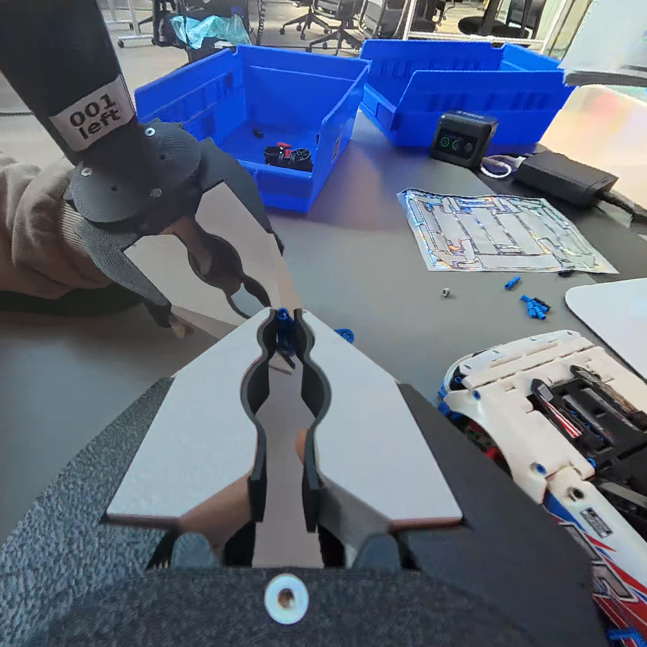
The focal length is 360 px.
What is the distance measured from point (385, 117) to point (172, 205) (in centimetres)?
51.4

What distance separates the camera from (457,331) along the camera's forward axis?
325 millimetres

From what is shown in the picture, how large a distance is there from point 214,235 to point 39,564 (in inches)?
5.98

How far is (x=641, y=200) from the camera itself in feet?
7.48

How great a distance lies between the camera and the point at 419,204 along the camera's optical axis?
47.0 centimetres

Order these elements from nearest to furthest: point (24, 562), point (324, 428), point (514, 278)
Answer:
1. point (24, 562)
2. point (324, 428)
3. point (514, 278)

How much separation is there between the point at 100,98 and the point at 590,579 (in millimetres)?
325

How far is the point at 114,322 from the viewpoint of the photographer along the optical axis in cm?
28.7

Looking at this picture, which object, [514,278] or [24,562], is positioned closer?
[24,562]

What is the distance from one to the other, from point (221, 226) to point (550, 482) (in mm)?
211

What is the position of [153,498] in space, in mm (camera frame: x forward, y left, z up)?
(62, 31, -32)

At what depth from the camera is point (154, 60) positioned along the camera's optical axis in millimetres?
3593

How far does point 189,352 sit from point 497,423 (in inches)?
8.43

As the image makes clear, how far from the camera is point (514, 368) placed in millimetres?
238

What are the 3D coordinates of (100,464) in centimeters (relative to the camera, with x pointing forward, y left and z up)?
(6.7, 4.5, -2.8)

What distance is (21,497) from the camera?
18.5 cm

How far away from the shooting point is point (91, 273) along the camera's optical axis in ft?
0.86

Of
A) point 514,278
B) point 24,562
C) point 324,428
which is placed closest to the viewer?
point 24,562

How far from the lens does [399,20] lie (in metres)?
3.12

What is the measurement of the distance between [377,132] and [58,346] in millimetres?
600

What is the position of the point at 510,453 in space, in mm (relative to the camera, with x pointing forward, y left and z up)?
(202, -99, -71)
